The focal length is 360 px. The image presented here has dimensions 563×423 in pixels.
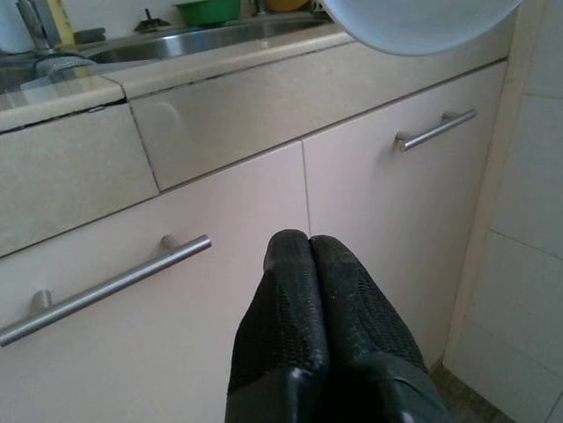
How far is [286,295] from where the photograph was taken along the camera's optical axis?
2.62 inches

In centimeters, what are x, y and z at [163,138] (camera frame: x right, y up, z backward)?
(-8.8, 5.3, -26.4)

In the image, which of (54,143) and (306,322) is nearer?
(306,322)

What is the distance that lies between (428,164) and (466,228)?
25.6 centimetres

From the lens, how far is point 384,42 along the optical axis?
19.8 centimetres

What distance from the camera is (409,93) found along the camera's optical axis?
429 mm

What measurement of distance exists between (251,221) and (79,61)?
1.084ft

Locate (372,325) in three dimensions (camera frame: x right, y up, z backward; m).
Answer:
(0.015, -0.019, -0.060)

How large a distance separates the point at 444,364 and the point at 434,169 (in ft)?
2.104

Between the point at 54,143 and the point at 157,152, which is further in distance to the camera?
the point at 157,152

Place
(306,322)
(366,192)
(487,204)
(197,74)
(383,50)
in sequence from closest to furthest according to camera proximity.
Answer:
(306,322), (383,50), (197,74), (366,192), (487,204)

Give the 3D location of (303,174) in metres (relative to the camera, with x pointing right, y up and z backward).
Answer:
(0.023, 0.038, -0.373)

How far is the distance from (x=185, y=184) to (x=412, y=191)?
34.2cm

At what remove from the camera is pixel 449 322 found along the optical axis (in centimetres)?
85.1

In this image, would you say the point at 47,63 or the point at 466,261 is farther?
the point at 466,261

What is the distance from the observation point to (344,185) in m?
0.419

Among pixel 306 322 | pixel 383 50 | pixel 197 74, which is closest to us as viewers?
pixel 306 322

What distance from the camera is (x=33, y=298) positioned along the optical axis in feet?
0.838

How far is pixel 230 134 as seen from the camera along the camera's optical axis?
0.980 feet

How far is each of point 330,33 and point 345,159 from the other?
131 millimetres

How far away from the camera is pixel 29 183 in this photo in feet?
0.731

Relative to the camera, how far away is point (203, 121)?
0.278 metres

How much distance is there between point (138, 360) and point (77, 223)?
6.21 inches
